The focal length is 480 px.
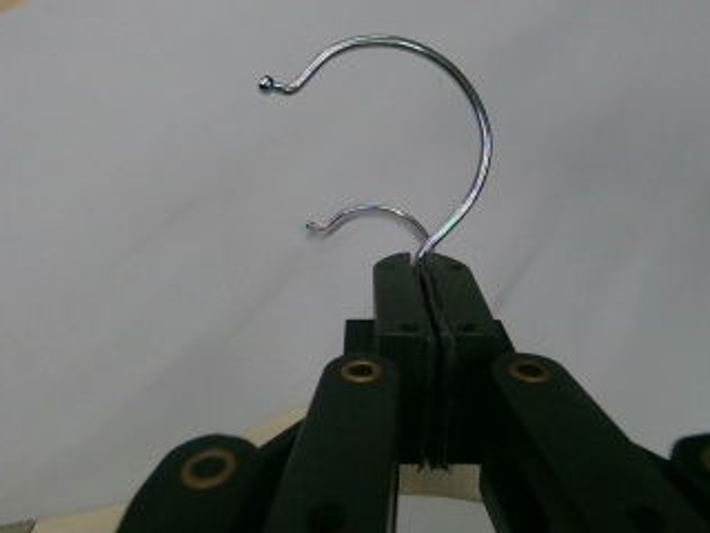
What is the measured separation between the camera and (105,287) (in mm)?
184

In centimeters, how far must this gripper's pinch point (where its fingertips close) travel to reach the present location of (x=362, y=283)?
7.7

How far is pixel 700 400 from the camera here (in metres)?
0.166

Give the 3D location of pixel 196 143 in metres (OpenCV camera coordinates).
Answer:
(-0.074, -0.057, 0.225)

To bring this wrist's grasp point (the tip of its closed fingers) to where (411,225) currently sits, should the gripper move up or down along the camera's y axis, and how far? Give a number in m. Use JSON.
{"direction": "up", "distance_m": 0.024}

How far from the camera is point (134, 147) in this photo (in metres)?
0.222

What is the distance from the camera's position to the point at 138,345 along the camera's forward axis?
173 millimetres

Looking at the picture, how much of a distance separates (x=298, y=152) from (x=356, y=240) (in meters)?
0.056

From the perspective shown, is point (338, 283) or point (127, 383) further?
point (338, 283)

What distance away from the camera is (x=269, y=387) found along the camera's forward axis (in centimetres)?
16.6

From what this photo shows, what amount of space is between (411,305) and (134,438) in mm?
117

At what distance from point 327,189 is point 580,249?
0.111 metres

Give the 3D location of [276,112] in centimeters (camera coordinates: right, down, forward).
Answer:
(-3.9, -7.6, 23.6)

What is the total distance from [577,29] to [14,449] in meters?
0.336

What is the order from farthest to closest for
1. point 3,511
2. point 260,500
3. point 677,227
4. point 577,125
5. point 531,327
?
point 577,125
point 677,227
point 531,327
point 3,511
point 260,500

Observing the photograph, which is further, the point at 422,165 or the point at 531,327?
the point at 422,165

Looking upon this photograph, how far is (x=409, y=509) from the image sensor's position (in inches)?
5.75

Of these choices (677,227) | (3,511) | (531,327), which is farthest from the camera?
(677,227)

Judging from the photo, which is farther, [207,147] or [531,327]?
[207,147]

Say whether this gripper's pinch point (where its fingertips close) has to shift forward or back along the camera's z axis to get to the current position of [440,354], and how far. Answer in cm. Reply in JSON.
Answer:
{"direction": "back", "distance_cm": 3.3}

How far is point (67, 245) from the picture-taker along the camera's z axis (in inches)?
7.63

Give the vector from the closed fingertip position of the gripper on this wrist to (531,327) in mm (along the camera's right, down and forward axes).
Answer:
(53, 17, 67)

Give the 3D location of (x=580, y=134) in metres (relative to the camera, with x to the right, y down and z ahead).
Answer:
(0.112, -0.065, 0.234)

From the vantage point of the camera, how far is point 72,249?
0.633 ft

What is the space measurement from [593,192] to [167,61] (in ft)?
0.735

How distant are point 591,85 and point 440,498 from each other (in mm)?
224

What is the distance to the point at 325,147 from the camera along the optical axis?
0.225 m
